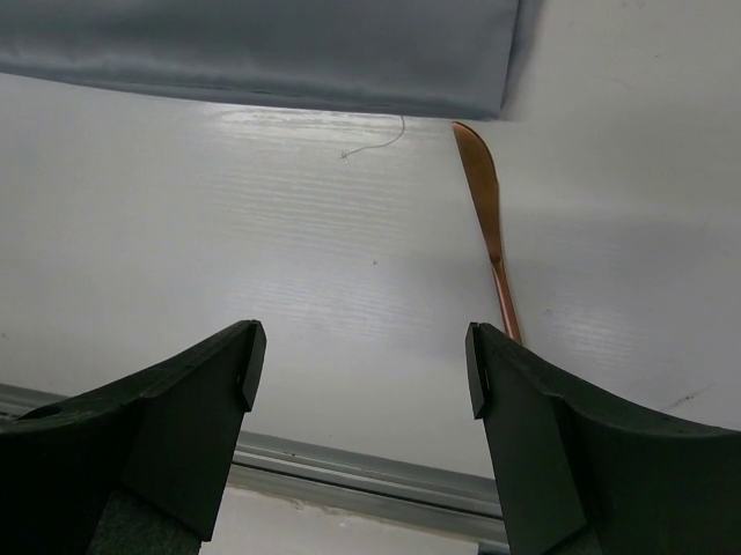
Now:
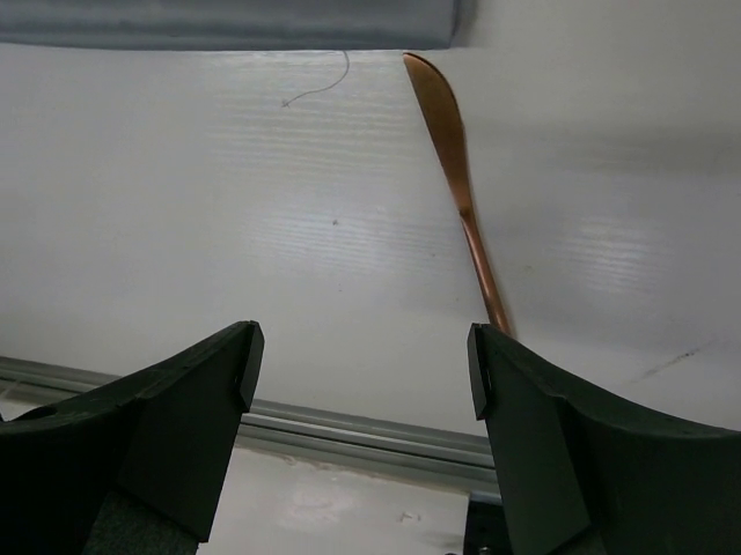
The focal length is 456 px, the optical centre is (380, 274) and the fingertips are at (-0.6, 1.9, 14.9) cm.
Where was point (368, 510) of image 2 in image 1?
out of view
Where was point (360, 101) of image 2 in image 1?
[411, 158]
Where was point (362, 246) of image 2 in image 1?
[397, 285]
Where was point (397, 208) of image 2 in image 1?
[433, 251]
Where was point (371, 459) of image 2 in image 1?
[379, 505]
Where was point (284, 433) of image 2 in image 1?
[292, 477]
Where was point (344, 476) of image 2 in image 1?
[352, 522]
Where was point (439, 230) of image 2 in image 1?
[470, 273]
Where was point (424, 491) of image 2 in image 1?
[432, 541]
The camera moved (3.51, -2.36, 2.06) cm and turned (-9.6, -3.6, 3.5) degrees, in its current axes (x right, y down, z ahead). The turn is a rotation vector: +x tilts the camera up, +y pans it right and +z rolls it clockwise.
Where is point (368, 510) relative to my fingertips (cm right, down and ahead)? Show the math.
Same point in image 1: out of view, so can't triangulate
Depth by eye ~ 33.2 cm
Right of the camera ~ -0.9 cm
Down from the camera ~ 17.4 cm
Offset = (right, down, depth) - fingertips = (-0.9, 17.4, 33.2) - (-0.6, 1.9, 14.9) = (-0.3, 15.5, 18.3) cm
Between the fingers? no
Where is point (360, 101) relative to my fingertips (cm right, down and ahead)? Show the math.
Same point in image 1: (411, 158)
Lens distortion: small
Corrected for the turn = (411, 158) rotated by (9.6, 3.6, -3.5) degrees = (433, 68)
Parallax in x = 433 - 360 = 73 px
Pixels from centre = 433 - 380 = 53 px
Depth = (focal length * move right - pixels from centre * move ahead) / parallax = (456 * 3.51 - 53 * 2.06) / 73 = (1600.56 - 109.18) / 73 = 1491.38 / 73 = 20.4 cm
Right of the camera = (x - centre x) * depth / focal length = (360 - 380) * 20.4 / 456 = -0.9 cm
Down from the camera = (y - centre y) * depth / focal length = (101 - 274) * 20.4 / 456 = -7.7 cm
Offset = (right, down, depth) - fingertips = (-0.9, -7.7, 20.4) - (-0.6, 1.9, 14.9) = (-0.3, -9.6, 5.5) cm
Between the fingers? no
